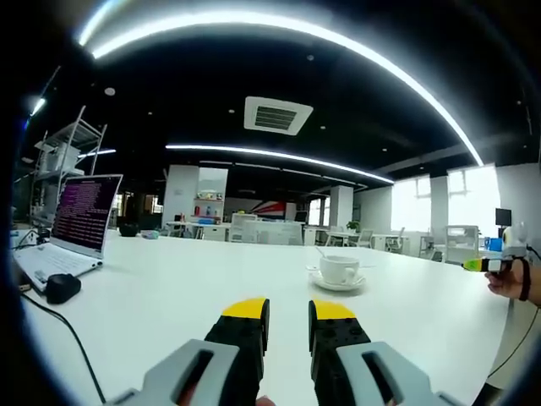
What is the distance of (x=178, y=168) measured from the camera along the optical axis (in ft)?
15.219

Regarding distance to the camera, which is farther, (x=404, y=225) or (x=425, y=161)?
(x=404, y=225)

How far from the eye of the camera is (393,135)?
2.582 meters

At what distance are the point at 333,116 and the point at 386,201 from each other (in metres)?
3.828

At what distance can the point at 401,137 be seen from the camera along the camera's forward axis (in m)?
2.552

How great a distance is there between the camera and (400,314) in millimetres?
239

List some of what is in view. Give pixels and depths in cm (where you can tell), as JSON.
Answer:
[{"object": "mouse", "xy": [62, 288]}, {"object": "saucer", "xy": [337, 283], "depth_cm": 37.8}, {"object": "laptop", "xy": [72, 224]}, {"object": "table", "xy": [169, 296], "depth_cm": 25.2}, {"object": "spoon", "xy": [320, 251]}]

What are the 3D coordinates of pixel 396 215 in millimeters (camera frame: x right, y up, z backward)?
(3438, 122, -4753)

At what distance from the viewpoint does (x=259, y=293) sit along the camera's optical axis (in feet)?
1.119

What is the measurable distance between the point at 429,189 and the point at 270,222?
4.687 meters

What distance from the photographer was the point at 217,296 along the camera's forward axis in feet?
0.989

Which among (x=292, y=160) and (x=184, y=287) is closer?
(x=184, y=287)

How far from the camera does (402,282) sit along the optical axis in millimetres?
421

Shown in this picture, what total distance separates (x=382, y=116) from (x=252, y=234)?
8.505ft

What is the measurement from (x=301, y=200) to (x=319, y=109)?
3.326m

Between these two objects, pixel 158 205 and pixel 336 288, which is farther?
pixel 158 205

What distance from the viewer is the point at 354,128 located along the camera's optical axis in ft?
8.640

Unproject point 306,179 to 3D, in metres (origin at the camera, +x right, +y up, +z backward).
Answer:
(0.693, 1.249, -5.549)
